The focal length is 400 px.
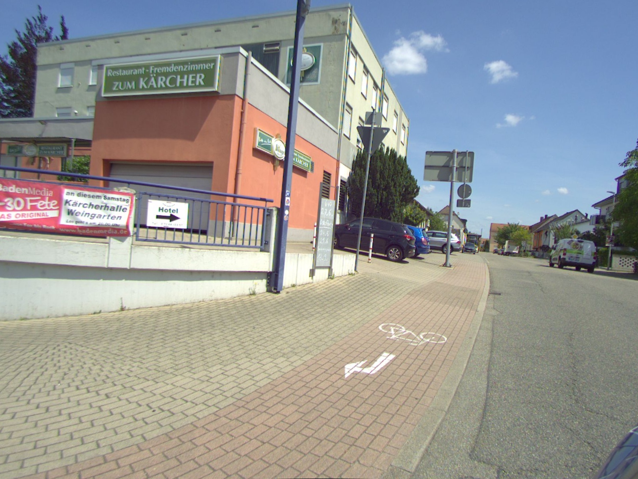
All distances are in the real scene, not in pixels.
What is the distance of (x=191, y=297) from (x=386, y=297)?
3586 mm

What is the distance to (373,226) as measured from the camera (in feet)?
50.3

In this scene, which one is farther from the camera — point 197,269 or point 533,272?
point 533,272

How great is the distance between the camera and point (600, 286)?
12931mm

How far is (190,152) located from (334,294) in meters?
6.95

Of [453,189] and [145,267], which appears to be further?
[453,189]

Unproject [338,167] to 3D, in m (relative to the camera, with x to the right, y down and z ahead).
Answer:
(0.96, -3.39, 19.42)

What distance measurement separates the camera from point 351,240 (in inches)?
608

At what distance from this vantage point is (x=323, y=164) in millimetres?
17799

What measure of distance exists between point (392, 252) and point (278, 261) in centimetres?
843

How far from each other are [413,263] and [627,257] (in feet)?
92.8

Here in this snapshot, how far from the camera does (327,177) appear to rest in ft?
60.8

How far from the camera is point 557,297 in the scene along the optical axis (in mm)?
10047

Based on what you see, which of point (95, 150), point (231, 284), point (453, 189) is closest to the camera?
point (231, 284)

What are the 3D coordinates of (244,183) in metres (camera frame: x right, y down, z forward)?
(-2.27, -1.66, 12.07)

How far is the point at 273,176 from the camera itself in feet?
44.9

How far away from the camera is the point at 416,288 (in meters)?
8.84

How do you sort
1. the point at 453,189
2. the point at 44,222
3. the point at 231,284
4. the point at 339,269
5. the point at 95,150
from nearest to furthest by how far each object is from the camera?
the point at 44,222 < the point at 231,284 < the point at 339,269 < the point at 95,150 < the point at 453,189

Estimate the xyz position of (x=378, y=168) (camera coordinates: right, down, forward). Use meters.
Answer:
(3.01, -3.46, 19.86)

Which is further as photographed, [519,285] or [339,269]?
[519,285]

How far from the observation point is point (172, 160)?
40.2 feet

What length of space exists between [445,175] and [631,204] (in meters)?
15.0

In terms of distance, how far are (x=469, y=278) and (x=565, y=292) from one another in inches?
108
